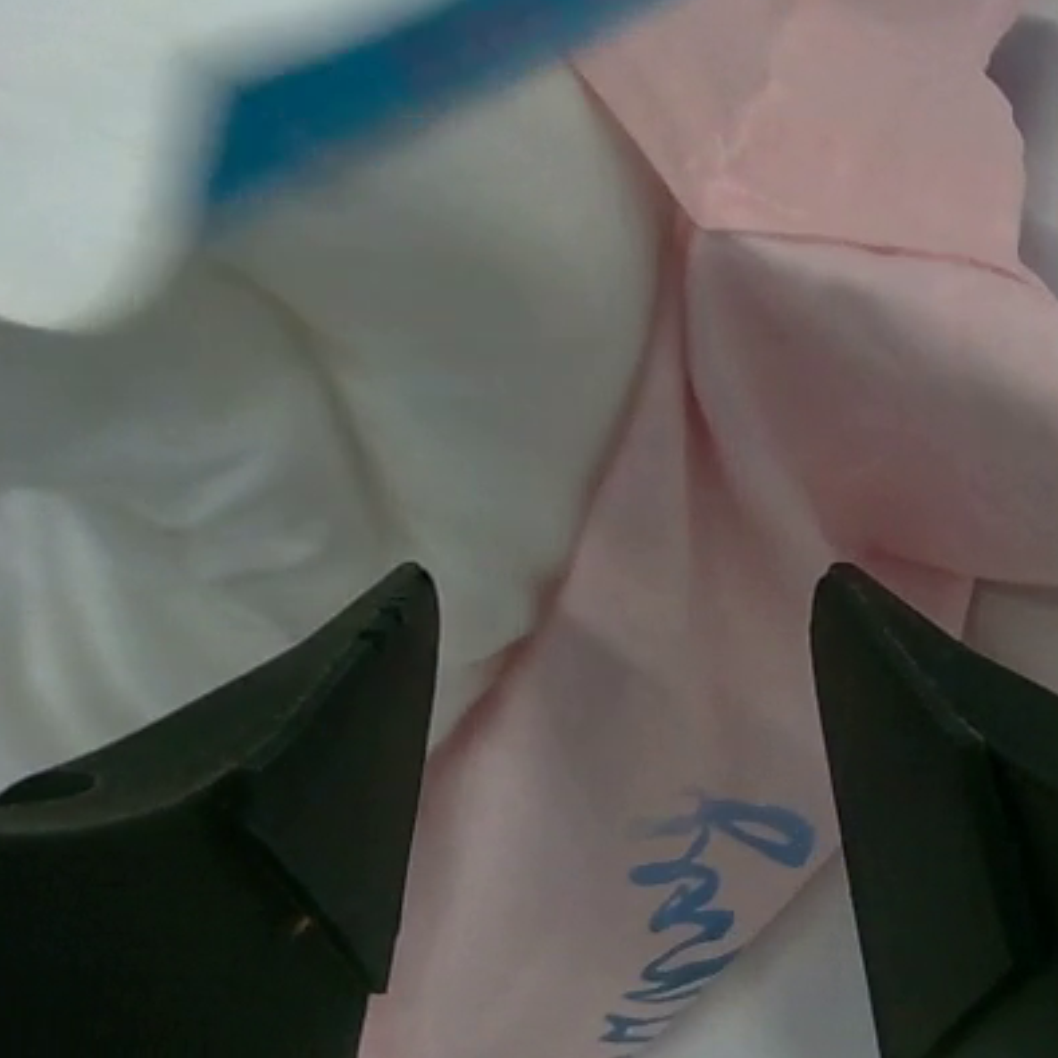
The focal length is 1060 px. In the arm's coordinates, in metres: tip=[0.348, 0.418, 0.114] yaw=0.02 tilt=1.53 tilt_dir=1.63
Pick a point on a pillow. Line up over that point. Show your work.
Pillow: pixel (443, 365)
Going straight down, the gripper lands at: (996, 810)
Error right in the image ≈ -0.031 m
Error up in the image ≈ 0.052 m
Image right, in the arm's axes = (cos(yaw), sin(yaw)) = (cos(0.02), sin(0.02)) = (1.000, 0.020)
Image up, in the arm's axes = (-sin(yaw), cos(yaw)) = (-0.020, 1.000)
Move = error right × image right + error up × image up = -0.031 × (1.000, 0.020) + 0.052 × (-0.020, 1.000) = (-0.032, 0.051) m
Target = tip + move = (0.348, 0.418) + (-0.032, 0.051) = (0.316, 0.469) m
Distance to move = √((-0.032)² + 0.051²) = 0.060 m
Lined up before moving (within 0.02 m)? 0.060 ≥ 0.02, so no
